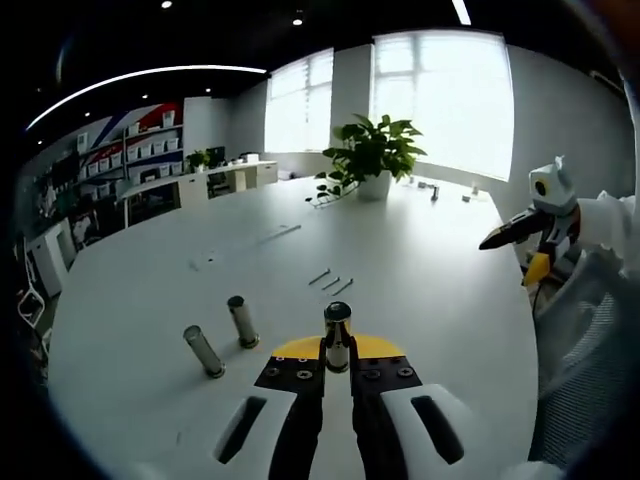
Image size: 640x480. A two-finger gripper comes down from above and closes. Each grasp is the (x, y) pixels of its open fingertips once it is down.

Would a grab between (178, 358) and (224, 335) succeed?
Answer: Yes

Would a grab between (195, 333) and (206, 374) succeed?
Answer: Yes

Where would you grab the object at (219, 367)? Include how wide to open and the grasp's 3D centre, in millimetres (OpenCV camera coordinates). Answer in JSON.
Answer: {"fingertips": [[187, 360], [219, 342]], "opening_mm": 42, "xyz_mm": [-129, 106, 163]}

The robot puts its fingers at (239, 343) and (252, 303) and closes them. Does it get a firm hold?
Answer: Yes

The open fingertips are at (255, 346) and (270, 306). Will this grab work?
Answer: No

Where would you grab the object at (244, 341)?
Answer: [[224, 339], [259, 305]]

